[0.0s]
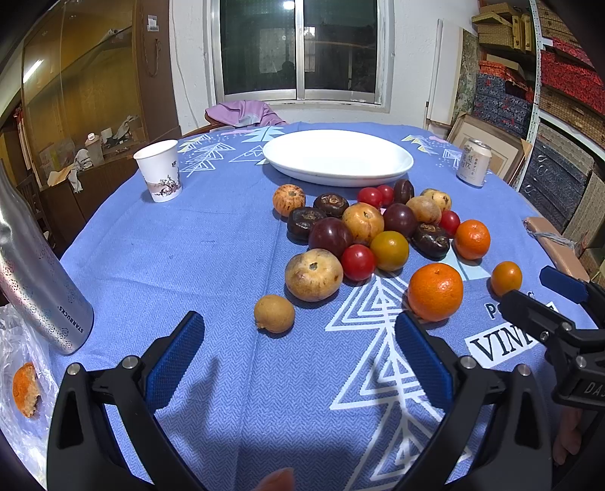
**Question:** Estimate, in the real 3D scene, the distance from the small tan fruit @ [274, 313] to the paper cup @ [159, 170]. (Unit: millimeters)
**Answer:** Around 275mm.

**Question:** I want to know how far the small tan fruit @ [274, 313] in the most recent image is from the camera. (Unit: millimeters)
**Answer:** Around 152mm.

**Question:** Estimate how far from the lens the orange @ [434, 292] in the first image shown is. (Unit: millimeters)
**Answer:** Around 145mm.

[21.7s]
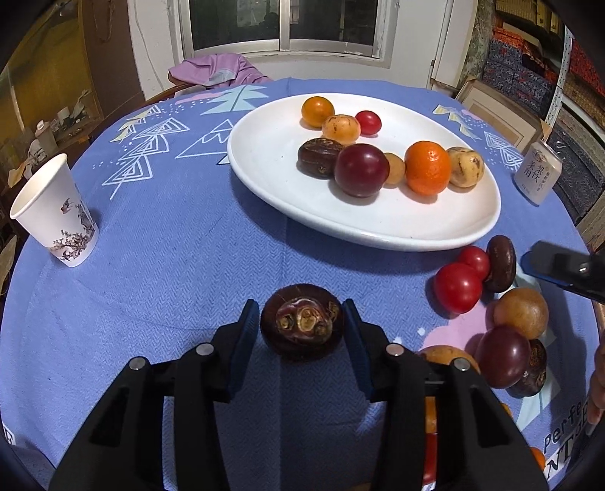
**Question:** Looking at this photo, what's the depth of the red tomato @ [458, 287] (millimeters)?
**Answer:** Around 110mm.

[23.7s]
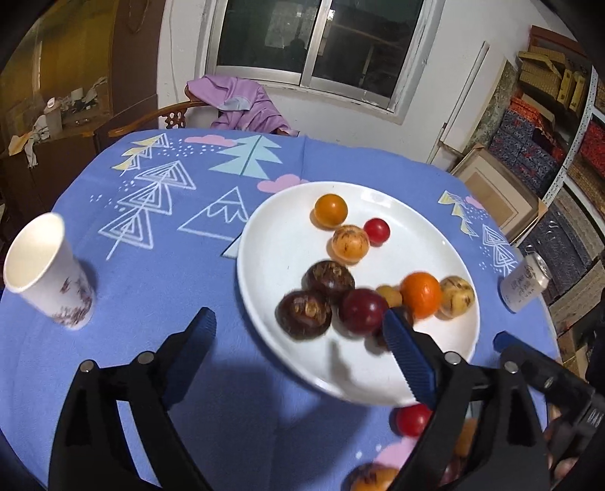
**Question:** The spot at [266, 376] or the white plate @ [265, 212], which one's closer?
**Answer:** The spot at [266, 376].

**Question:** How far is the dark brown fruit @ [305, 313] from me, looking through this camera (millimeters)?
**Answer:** Around 161mm.

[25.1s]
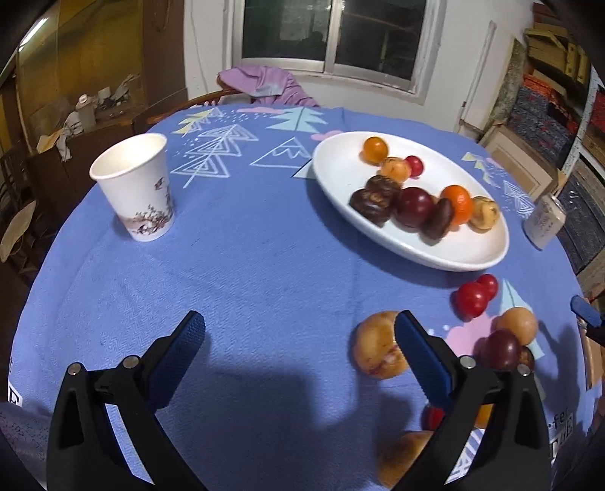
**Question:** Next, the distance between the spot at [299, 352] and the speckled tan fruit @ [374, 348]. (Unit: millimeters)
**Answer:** Around 50mm.

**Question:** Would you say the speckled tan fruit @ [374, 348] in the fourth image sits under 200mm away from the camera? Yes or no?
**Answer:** Yes.

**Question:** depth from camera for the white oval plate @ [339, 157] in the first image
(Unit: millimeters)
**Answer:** Around 407mm.

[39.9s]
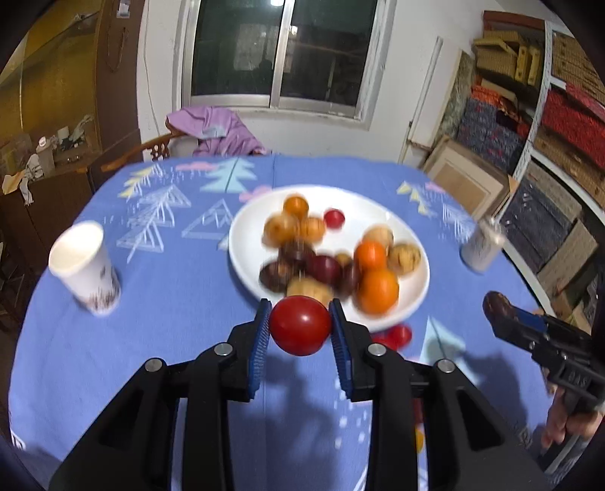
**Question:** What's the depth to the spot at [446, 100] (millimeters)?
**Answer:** Around 1075mm.

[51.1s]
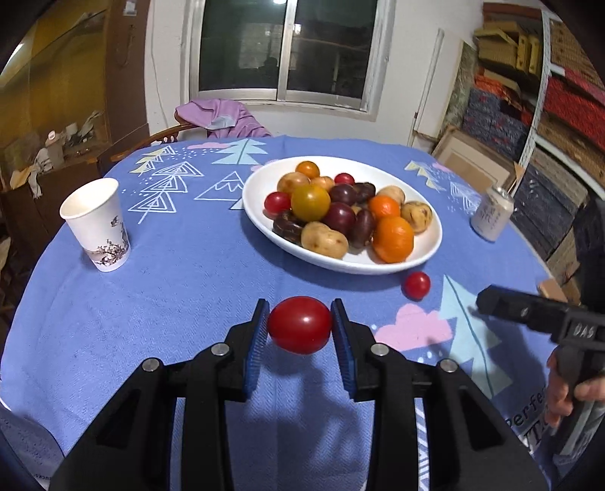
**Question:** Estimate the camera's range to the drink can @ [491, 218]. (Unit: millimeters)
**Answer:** Around 295mm.

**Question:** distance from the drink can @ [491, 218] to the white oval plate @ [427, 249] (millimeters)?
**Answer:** Around 208mm.

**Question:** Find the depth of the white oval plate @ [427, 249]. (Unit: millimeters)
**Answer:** Around 228mm.

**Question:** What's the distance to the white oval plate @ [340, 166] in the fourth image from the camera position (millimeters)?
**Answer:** Around 274mm.

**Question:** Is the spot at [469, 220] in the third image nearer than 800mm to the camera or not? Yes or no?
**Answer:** Yes.

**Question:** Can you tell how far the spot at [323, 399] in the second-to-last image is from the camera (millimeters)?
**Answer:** Around 173mm.

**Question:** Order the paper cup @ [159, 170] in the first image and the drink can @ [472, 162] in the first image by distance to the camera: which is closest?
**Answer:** The paper cup.

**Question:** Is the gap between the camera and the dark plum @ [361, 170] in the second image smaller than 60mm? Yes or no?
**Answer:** No.

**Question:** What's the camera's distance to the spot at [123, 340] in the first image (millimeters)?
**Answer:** Around 145mm.

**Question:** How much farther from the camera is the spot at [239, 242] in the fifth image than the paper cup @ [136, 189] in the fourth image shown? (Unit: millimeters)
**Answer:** 124mm.

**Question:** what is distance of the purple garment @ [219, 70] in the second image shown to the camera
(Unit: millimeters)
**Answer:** Around 689mm.

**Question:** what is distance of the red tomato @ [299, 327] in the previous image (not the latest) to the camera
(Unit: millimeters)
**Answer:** Around 99mm.

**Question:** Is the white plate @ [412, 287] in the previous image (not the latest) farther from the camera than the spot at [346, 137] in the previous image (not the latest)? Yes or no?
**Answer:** No.

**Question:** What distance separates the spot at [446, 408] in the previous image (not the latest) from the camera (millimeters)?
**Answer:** Around 45mm.

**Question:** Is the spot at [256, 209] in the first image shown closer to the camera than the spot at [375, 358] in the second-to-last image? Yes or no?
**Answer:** No.

